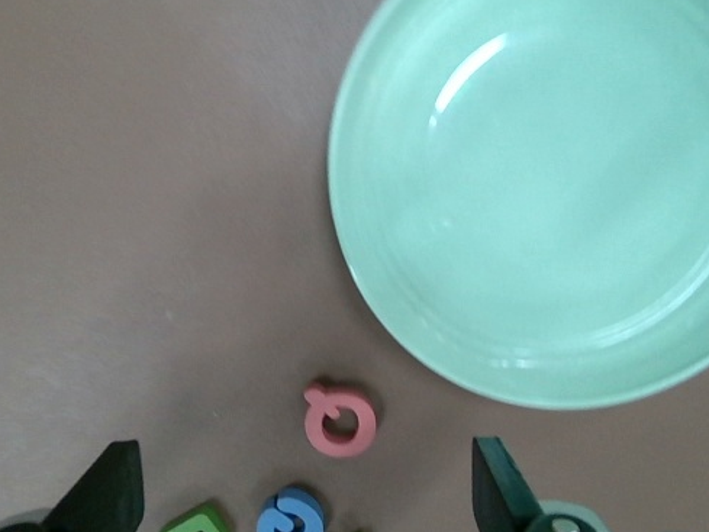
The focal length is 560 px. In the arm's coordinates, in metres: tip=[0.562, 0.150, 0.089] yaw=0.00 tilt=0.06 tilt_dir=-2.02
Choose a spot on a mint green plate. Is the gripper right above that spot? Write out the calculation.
Mint green plate: pixel (567, 148)
Going straight down, the gripper lands at: (323, 339)
Offset right in the picture ≈ 0.105 m
Offset up in the picture ≈ 0.085 m
Picture right, in the arm's axes = (cos(yaw), sin(yaw)) = (cos(0.00), sin(0.00)) = (1.000, 0.000)
Picture up, in the arm's axes = (-sin(yaw), cos(yaw)) = (0.000, 1.000)
Move = offset right × picture right + offset up × picture up = 0.105 × (1.000, 0.000) + 0.085 × (0.000, 1.000) = (0.105, 0.085) m
New position = tip + move = (0.562, 0.150) + (0.105, 0.085) = (0.667, 0.235) m
Length of the move = √(0.105² + 0.085²) = 0.135 m
Lined up (within 0.02 m)? 0.135 ≥ 0.02, so no
